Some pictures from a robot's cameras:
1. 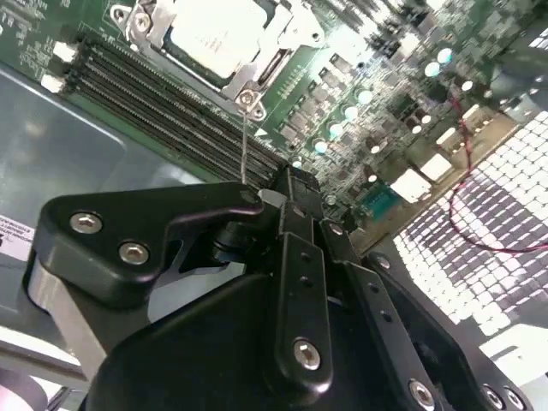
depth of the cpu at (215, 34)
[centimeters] approximately 18.7 centimeters
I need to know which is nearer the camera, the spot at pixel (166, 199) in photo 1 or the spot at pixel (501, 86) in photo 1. the spot at pixel (166, 199) in photo 1
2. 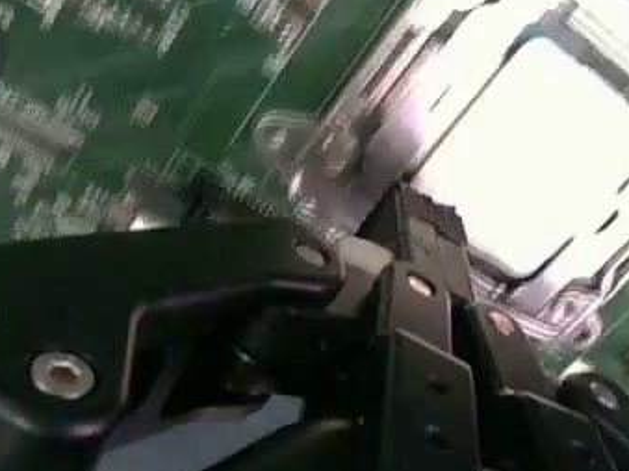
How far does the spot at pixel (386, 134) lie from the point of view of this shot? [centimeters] approximately 15.6 centimeters
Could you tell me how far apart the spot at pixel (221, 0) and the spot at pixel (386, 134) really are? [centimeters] approximately 4.3 centimeters
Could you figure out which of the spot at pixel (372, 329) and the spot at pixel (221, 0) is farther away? the spot at pixel (221, 0)
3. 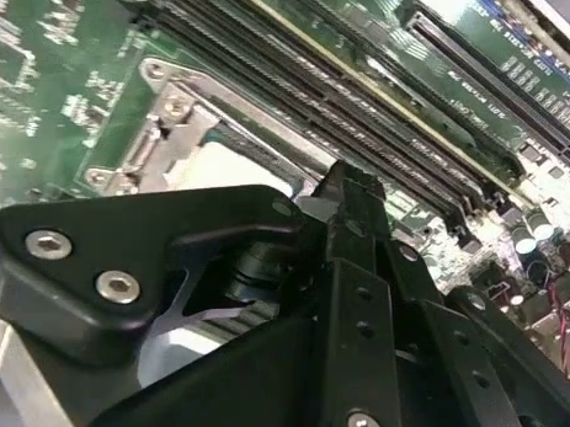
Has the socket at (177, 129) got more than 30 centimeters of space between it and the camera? no
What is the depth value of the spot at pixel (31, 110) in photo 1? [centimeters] approximately 20.3 centimeters
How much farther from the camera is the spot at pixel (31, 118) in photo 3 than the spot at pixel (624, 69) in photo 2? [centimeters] 4.3 centimeters
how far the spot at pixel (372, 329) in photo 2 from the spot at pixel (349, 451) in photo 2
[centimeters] approximately 3.0 centimeters
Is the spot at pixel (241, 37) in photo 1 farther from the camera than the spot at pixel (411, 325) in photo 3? yes
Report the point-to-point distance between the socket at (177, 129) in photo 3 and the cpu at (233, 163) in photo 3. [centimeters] approximately 2.4 centimeters
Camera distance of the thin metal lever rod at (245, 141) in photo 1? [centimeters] approximately 22.7 centimeters
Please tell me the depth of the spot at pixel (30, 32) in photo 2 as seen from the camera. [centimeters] approximately 15.5 centimeters
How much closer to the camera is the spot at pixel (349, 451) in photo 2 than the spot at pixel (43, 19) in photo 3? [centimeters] 8.4 centimeters
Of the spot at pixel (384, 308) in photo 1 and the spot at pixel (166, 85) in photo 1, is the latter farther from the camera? yes
